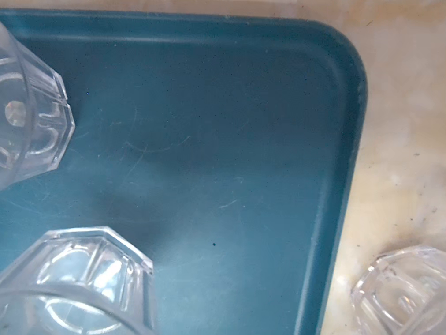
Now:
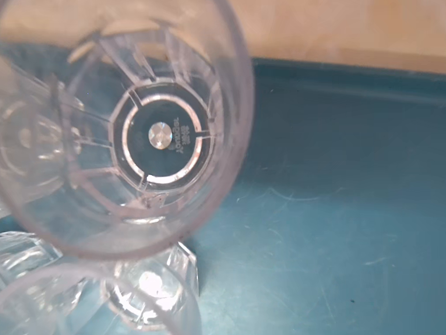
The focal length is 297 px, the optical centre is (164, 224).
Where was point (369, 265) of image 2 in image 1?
[224, 209]
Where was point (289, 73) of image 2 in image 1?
[126, 26]
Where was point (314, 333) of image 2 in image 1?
[186, 279]
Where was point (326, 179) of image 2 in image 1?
[175, 129]
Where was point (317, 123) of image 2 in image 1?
[159, 74]
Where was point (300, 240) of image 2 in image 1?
[161, 190]
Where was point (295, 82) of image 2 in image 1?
[133, 35]
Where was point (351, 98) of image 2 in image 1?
[186, 47]
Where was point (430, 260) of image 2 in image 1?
[275, 198]
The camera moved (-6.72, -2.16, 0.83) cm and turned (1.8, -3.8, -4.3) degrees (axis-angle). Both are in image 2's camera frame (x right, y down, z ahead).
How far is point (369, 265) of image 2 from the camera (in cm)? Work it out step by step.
Match in image 1: (224, 209)
Lens distortion: small
Corrected for the turn = (224, 209) rotated by (-1.8, 3.8, 4.3) degrees = (245, 224)
Shift in x = 245 - 369 = -124 px
Pixels from centre = 245 - 164 = 81 px
Depth = (focal length * move right - pixels from centre * move ahead) / shift = (297 * (-6.72) - 81 * 0.83) / (-124) = (-1995.84 - 67.23) / (-124) = -2063.07 / (-124) = 16.6 cm
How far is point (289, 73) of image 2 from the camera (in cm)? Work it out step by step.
Match in image 1: (126, 26)
Lens distortion: small, but non-square pixels can throw off triangulation
Estimated depth: about 15.3 cm
